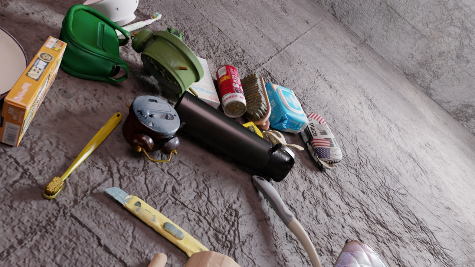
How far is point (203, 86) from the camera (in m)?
0.731
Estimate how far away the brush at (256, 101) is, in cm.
80.3
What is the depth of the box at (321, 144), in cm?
84.3
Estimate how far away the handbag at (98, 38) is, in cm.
59.9
